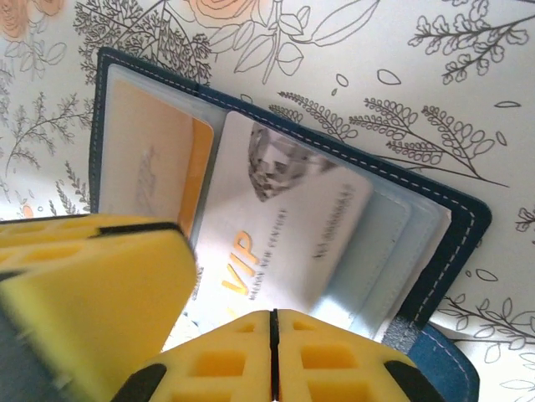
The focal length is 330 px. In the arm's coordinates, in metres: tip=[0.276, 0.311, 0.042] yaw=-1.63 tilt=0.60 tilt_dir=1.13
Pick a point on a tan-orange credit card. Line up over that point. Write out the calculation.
Tan-orange credit card: pixel (151, 163)
Where the gripper would land: (299, 300)
Error right in the image ≈ -0.072 m
Error up in the image ≈ 0.041 m
Image right, in the arm's axes = (cos(yaw), sin(yaw)) = (cos(-1.63), sin(-1.63)) = (-0.059, -0.998)
Image up, in the arm's axes = (-sin(yaw), cos(yaw)) = (0.998, -0.059)
Move = error right × image right + error up × image up = -0.072 × (-0.059, -0.998) + 0.041 × (0.998, -0.059) = (0.045, 0.069) m
Goal = tip + move = (0.276, 0.311) + (0.045, 0.069) = (0.321, 0.380) m
Distance to move = √(0.045² + 0.069²) = 0.082 m
Already lined up (within 0.02 m)? 0.082 ≥ 0.02, so no
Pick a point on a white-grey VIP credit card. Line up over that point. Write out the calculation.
White-grey VIP credit card: pixel (292, 218)
Where the gripper would land: (299, 300)
Error right in the image ≈ -0.003 m
Error up in the image ≈ 0.028 m
Image right, in the arm's axes = (cos(yaw), sin(yaw)) = (cos(-1.63), sin(-1.63)) = (-0.059, -0.998)
Image up, in the arm's axes = (-sin(yaw), cos(yaw)) = (0.998, -0.059)
Move = error right × image right + error up × image up = -0.003 × (-0.059, -0.998) + 0.028 × (0.998, -0.059) = (0.028, 0.001) m
Goal = tip + move = (0.276, 0.311) + (0.028, 0.001) = (0.304, 0.312) m
Distance to move = √(0.028² + 0.001²) = 0.028 m
Already lined up (within 0.02 m)? 0.028 ≥ 0.02, so no
